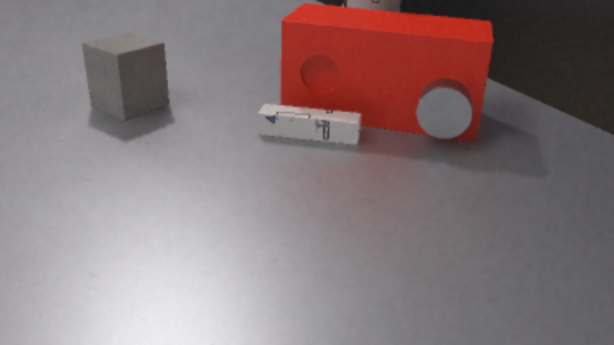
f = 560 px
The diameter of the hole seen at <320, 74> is 0.033 m.
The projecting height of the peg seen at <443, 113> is 0.022 m.
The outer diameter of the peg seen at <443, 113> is 0.041 m.
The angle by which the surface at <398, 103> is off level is 90°.
